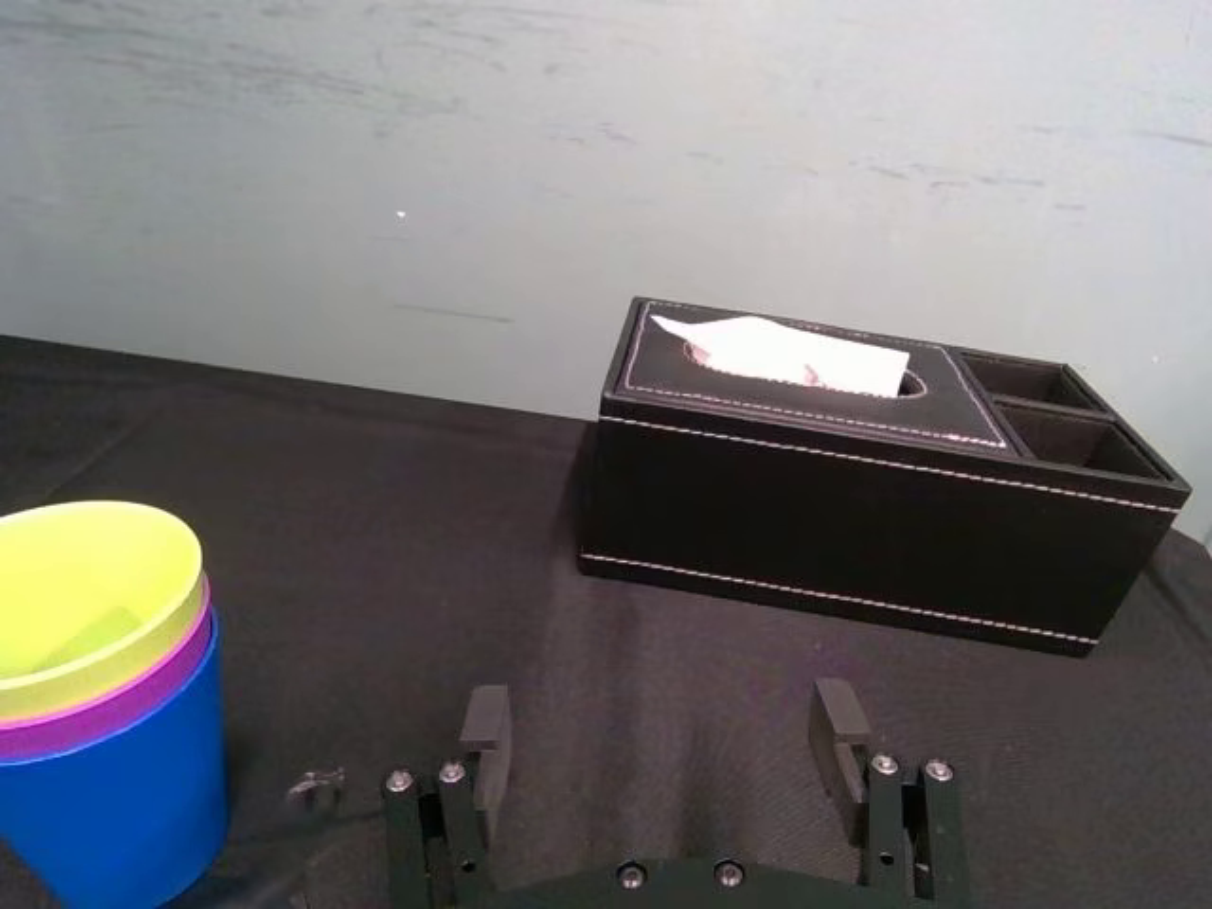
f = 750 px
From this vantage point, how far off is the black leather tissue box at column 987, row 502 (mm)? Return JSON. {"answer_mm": 306}
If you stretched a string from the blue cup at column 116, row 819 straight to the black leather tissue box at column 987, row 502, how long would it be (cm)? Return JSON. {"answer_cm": 31.1}
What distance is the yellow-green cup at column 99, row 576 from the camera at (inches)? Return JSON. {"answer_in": 7.8}
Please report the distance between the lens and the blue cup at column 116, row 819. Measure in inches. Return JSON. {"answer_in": 7.1}
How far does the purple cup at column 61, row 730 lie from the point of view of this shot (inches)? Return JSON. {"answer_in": 6.1}
